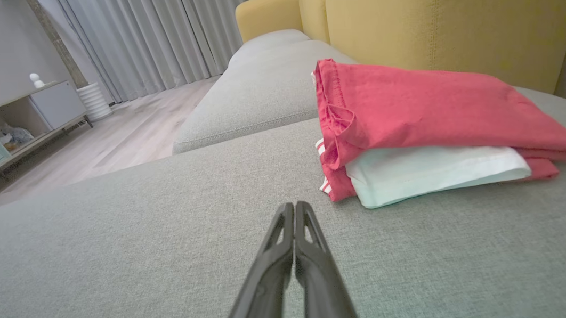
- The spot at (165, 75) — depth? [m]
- Estimated at 3.593m.
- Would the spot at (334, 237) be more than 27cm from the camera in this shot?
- No.
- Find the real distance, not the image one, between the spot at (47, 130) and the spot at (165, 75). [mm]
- Approximately 1635mm.
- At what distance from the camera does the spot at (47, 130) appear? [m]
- The depth is 2.274m.
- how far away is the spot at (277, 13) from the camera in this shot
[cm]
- I'd say 255.5cm.
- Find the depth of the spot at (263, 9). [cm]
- Depth: 256.0cm.
